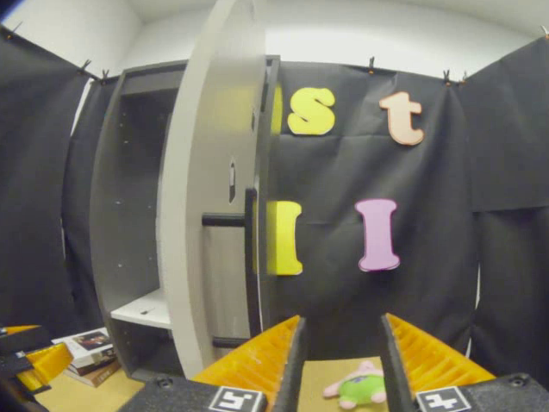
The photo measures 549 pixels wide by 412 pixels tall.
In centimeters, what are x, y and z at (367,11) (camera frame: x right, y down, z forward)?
(40.6, -118.8, 107.6)

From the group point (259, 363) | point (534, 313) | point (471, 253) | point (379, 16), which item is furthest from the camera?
point (379, 16)

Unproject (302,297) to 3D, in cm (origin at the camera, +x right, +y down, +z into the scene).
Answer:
(8.5, 36.1, 91.5)

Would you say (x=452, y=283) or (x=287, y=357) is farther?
(x=452, y=283)

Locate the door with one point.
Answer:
(209,180)

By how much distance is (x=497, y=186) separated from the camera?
0.681 metres

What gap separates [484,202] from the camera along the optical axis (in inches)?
29.48

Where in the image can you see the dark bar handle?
(250, 265)

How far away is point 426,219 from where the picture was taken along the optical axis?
0.857 meters

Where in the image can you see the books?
(89, 352)

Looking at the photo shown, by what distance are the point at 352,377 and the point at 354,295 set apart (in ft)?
1.245

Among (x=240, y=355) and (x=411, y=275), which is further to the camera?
(x=411, y=275)

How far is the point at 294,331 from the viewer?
0.131 m

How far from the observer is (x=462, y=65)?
90.0 centimetres

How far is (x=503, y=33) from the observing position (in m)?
0.886

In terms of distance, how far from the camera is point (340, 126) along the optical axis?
99.2 centimetres

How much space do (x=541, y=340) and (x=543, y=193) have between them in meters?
0.497

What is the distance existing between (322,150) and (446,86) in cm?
63.6

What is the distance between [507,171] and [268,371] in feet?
3.035

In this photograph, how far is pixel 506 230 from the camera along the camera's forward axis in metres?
0.639
